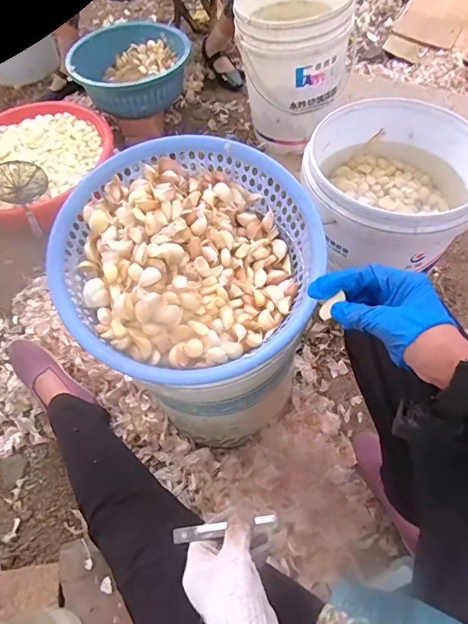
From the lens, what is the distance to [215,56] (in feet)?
4.977

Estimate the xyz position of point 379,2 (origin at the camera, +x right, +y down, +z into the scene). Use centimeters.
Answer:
(55.6, -118.3, 162.2)

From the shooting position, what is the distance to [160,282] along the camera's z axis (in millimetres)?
527

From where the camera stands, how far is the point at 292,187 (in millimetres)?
578

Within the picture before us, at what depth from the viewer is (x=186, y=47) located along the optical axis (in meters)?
1.241

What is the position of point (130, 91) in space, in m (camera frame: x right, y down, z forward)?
(-0.294, -0.625, 1.203)

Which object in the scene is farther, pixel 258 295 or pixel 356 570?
pixel 356 570

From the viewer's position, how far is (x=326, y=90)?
1124 mm

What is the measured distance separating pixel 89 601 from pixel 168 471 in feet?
0.759

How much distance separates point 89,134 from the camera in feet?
3.938

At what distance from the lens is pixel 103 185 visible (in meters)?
0.593

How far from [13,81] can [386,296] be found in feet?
5.908

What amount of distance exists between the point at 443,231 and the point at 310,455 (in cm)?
42.9

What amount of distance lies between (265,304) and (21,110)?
3.826 ft

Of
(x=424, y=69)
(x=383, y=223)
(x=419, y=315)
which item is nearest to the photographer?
(x=419, y=315)

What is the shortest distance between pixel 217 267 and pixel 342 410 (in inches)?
17.51

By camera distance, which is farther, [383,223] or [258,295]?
[383,223]

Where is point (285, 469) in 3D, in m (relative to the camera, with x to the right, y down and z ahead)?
(0.087, 0.268, 0.721)

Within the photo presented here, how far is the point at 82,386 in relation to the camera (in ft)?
2.873

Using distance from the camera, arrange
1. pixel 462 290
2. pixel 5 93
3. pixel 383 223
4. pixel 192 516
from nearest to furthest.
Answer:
pixel 192 516, pixel 383 223, pixel 462 290, pixel 5 93

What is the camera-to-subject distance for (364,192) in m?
0.831

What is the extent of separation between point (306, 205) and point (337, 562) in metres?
0.564

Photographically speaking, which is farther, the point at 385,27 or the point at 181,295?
the point at 385,27
